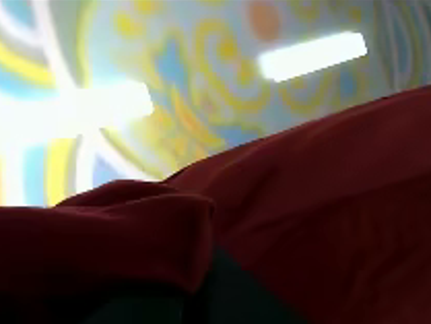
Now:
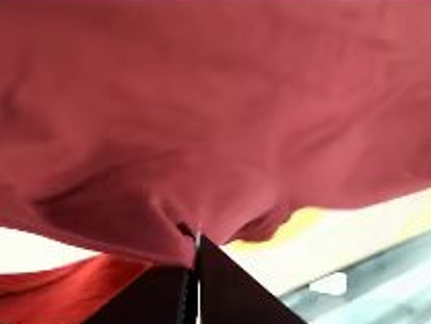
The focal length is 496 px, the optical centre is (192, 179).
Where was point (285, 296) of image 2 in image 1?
out of view
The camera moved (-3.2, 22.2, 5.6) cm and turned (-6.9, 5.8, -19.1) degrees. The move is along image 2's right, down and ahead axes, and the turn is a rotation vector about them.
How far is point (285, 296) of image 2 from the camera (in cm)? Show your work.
In image 1: out of view, so can't triangulate
Depth by eye ≈ 48.5 cm
